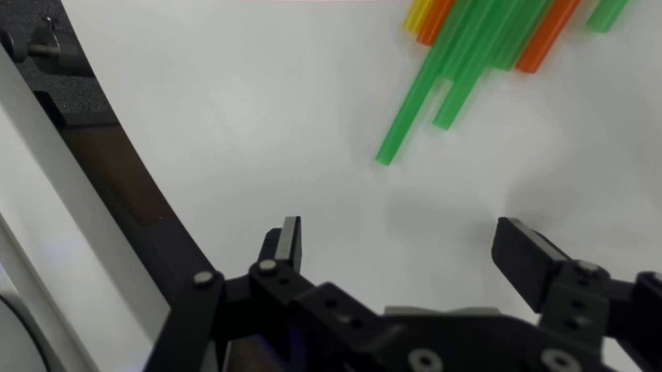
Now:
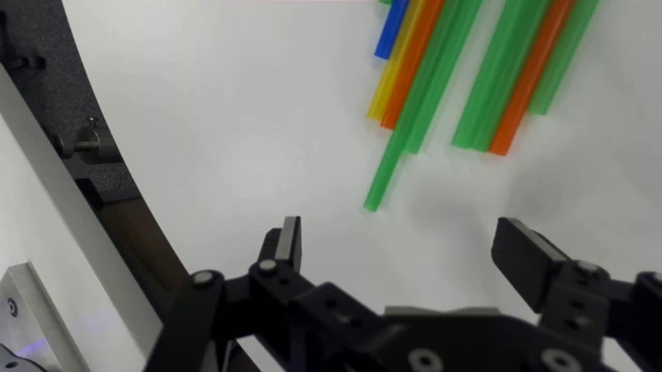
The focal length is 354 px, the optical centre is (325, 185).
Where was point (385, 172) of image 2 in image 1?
[414, 96]
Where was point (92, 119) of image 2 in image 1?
[49, 19]
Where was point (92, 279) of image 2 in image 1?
[54, 200]
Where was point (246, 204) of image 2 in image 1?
[242, 126]
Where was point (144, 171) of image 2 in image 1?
[119, 80]
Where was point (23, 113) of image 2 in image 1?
out of view
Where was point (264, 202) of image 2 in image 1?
[264, 125]
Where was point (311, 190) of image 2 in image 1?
[321, 114]
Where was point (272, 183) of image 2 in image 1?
[275, 103]
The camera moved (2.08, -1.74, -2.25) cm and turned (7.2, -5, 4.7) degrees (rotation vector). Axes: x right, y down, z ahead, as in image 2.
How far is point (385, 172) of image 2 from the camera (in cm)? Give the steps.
Match in image 1: (414, 96)
Lens distortion: small
With the camera's turn undone = (414, 96) rotated by (-7.2, 5, -4.7) degrees = (439, 132)
Disparity in x = 439 - 385 = 54 px
Pixels from centre = 439 - 325 = 114 px
Depth = (focal length · move right - pixels from centre · move ahead) / disparity = (354 · 2.08 - 114 · (-2.25)) / 54 = (736.32 - (-256.5)) / 54 = 992.82 / 54 = 18.4 cm
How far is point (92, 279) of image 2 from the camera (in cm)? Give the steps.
Match in image 1: (54, 200)
Lens distortion: small
With the camera's turn undone = (54, 200) rotated by (-7.2, 5, -4.7) degrees = (100, 263)
Disparity in y = 263 - 279 = -16 px
Pixels from centre = 263 - 185 = 78 px
Depth = (focal length · move down - pixels from centre · move ahead) / disparity = (354 · (-1.74) - 78 · (-2.25)) / (-16) = (-615.96 - (-175.5)) / (-16) = -440.46 / (-16) = 27.5 cm
